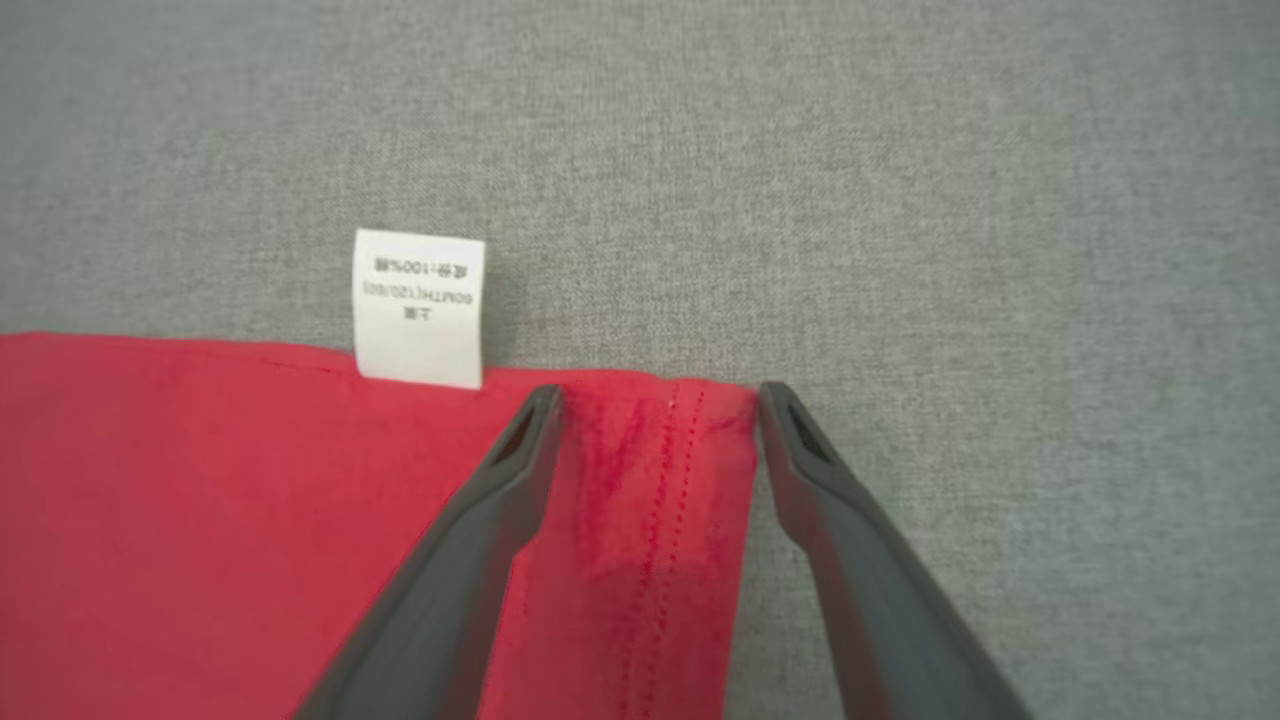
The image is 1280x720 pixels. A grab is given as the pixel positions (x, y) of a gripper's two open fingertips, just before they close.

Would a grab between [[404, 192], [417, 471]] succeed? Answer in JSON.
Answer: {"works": true}

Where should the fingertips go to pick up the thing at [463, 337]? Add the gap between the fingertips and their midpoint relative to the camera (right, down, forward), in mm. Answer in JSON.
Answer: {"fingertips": [[438, 481], [456, 175]], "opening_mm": 71, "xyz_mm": [-44, -8, 112]}

